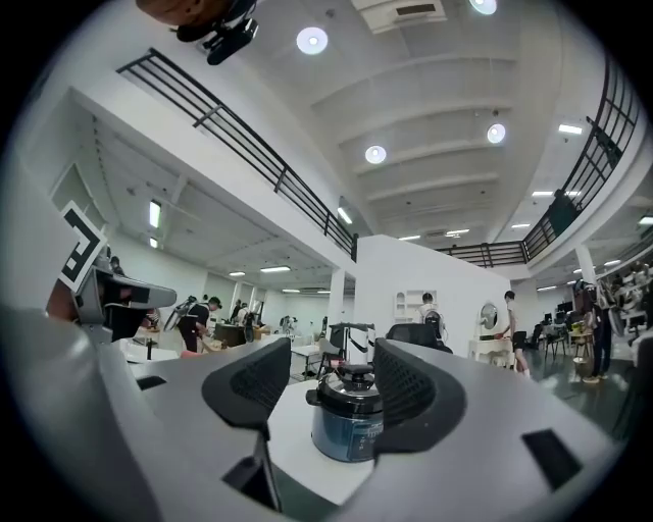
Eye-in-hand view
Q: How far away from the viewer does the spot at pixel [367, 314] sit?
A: Approximately 4.27 meters.
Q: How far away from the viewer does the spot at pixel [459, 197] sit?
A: Approximately 5.81 meters.
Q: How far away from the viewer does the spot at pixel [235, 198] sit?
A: Approximately 1.80 meters.
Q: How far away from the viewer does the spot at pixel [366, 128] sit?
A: Approximately 4.25 meters.
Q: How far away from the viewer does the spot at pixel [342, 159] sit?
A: Approximately 5.26 meters.
